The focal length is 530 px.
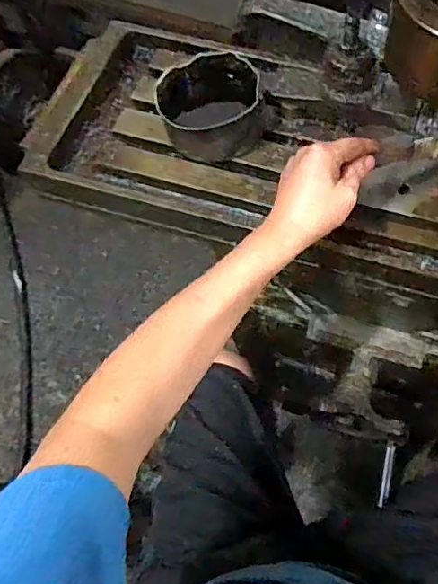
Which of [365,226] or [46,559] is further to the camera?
[365,226]

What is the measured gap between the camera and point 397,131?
0.542m

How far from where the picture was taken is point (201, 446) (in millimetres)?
654

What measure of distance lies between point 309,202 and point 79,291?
1.231m

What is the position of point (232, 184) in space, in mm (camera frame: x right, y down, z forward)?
(17, -116, 570)

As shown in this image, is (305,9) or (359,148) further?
(305,9)

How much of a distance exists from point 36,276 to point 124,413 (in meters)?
1.286

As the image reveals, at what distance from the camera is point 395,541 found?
56.8cm

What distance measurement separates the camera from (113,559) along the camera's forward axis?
313 millimetres

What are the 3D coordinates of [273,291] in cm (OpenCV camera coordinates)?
(7.1, -0.2, 66.5)

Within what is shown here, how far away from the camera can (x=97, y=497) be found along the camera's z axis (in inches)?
12.43

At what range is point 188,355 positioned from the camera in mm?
398

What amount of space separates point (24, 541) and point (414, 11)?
1.472 ft

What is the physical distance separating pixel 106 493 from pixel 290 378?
65.5cm

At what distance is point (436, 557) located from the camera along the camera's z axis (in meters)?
0.542

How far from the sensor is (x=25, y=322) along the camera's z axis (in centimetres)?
152.3

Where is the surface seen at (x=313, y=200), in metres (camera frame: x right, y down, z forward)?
(0.079, -0.075, 0.424)

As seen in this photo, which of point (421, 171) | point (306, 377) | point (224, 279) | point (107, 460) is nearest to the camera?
point (107, 460)

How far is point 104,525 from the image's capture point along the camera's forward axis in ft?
1.025

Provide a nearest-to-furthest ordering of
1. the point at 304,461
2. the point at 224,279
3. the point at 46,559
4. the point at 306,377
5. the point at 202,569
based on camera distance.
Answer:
the point at 46,559, the point at 224,279, the point at 202,569, the point at 306,377, the point at 304,461

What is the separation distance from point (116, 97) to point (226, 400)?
15.80 inches

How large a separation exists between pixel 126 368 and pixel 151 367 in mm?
17

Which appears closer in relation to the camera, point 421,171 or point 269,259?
point 269,259
